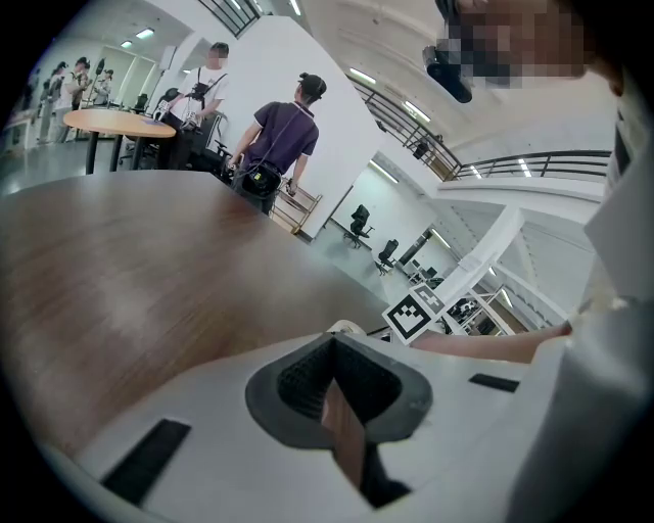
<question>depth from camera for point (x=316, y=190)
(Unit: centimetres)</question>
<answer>243.0 centimetres.</answer>
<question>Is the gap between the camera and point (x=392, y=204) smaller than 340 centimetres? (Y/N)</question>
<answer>N.</answer>
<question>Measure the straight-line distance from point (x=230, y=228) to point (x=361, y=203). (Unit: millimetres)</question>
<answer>5361 millimetres.</answer>
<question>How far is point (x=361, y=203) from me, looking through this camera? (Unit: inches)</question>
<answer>205.1 inches.</answer>
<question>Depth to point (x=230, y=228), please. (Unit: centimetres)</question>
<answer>40.4 centimetres.</answer>
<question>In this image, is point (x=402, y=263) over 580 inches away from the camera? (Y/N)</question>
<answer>N.</answer>
